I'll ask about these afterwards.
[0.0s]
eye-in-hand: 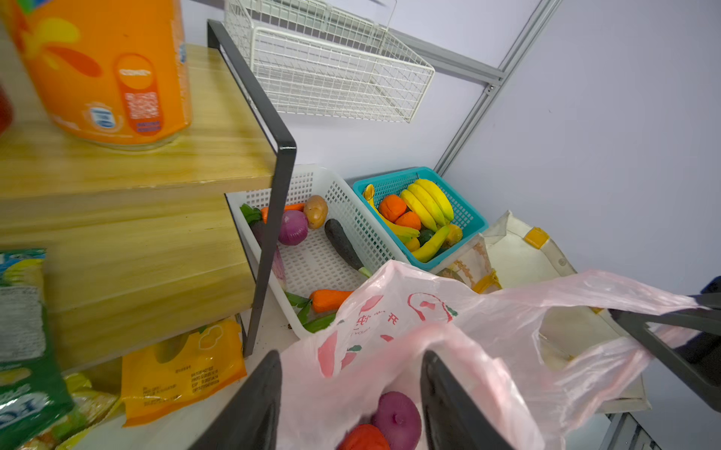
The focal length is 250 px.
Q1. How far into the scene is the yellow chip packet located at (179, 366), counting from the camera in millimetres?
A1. 315 millimeters.

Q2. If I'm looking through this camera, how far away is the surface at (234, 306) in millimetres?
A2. 278 millimeters.

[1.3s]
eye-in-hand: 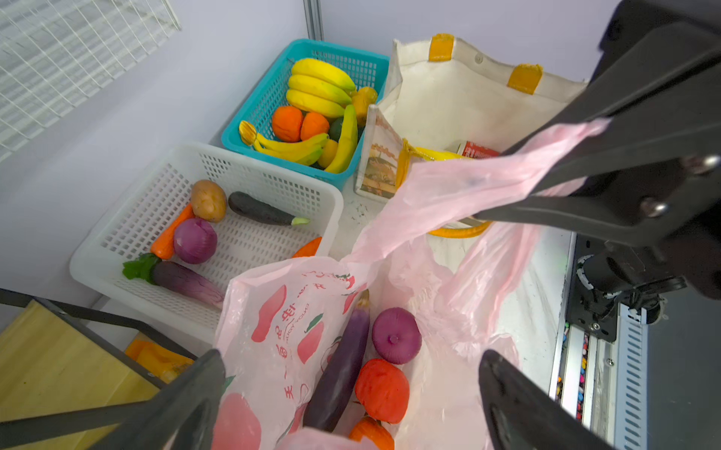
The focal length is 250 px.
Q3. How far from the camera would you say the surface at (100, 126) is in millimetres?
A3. 373 millimeters.

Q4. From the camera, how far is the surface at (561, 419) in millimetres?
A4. 63 millimeters.

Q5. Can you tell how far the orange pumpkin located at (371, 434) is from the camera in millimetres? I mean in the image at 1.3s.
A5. 317 millimeters.

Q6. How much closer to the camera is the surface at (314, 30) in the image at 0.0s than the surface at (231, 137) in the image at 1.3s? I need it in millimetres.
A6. 86 millimeters.

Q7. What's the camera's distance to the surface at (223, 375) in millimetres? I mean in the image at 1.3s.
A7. 96 millimeters.

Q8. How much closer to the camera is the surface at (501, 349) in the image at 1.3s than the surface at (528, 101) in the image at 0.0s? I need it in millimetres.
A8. 413 millimeters.

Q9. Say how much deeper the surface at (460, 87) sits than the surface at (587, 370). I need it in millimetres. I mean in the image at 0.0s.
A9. 487 millimeters.

